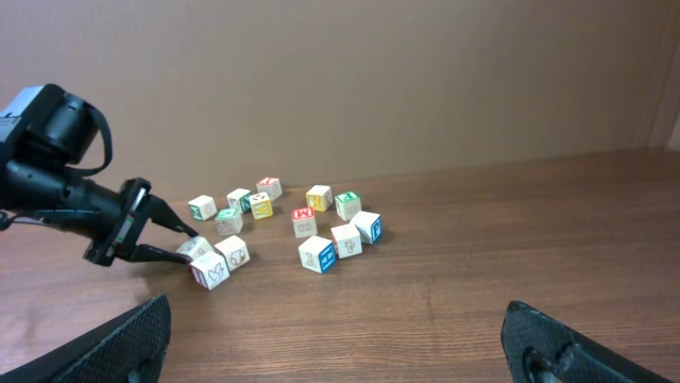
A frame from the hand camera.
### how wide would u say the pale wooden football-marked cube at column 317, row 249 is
Looks like 0.042 m.

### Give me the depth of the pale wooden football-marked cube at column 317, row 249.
Close to 0.403 m.

